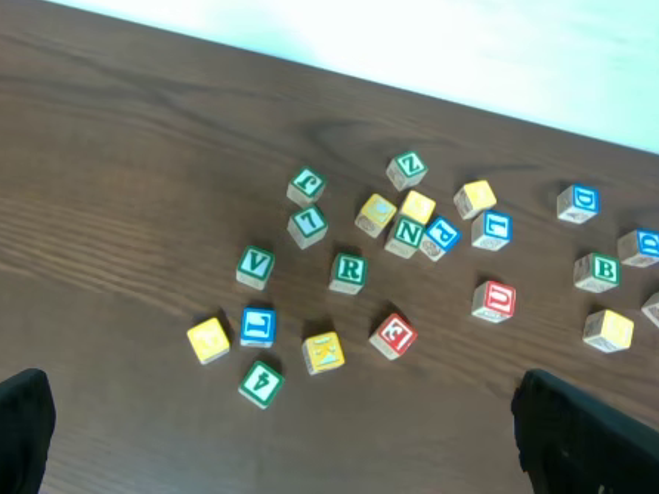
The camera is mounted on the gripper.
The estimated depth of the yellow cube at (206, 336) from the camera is 438 millimetres.
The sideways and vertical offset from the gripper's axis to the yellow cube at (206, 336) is 67 millimetres left and 209 millimetres down.
